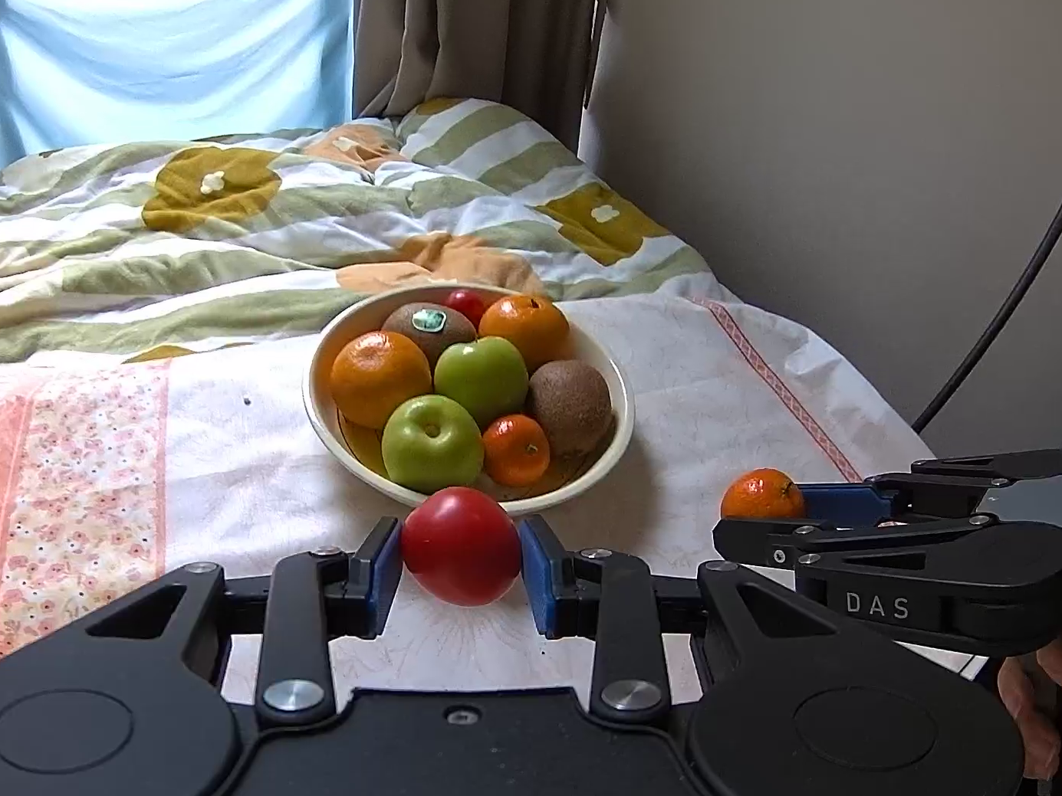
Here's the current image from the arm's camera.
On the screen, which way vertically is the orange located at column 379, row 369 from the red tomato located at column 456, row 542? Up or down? up
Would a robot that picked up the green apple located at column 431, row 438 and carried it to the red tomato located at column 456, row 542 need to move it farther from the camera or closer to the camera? closer
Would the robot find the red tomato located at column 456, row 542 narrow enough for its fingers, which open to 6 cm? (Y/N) Y
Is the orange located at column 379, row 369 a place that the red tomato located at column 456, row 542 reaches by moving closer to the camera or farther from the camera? farther
